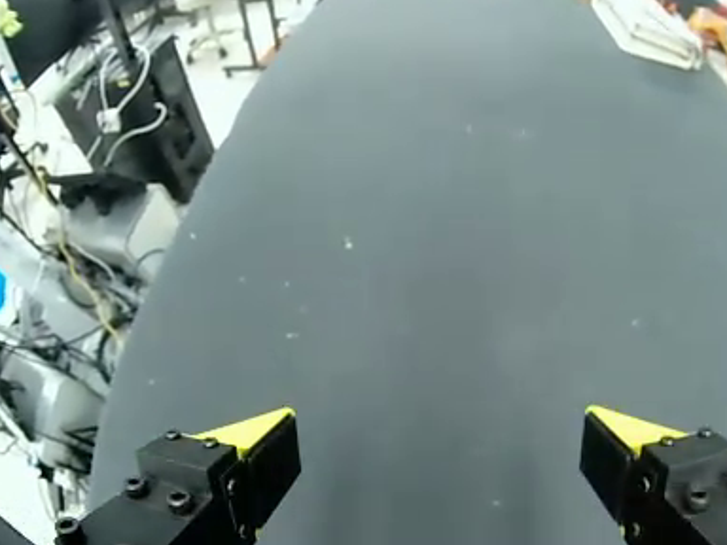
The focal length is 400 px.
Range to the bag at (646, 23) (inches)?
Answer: The depth is 15.9 inches.
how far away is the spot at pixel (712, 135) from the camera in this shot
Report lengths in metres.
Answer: It's roughly 0.344 metres from the lens.
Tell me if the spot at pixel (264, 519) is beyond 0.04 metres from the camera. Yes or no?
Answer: Yes.
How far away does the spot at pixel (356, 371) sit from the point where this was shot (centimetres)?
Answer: Approximately 24.6 centimetres.
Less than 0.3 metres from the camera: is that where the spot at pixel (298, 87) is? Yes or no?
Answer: No.
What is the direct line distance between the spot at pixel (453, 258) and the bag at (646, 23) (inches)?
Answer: Around 20.4 inches.
